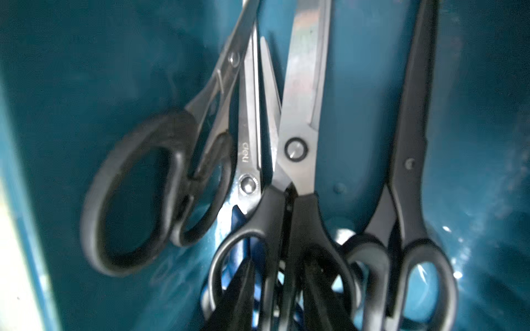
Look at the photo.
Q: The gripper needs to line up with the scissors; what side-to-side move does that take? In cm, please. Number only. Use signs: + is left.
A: -1.1
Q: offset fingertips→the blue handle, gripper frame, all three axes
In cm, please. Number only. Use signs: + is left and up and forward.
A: 1.8, 2.3, 0.7
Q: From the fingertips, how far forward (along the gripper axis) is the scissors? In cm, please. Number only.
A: 0.9
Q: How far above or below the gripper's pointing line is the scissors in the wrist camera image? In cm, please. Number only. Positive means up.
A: 5.8
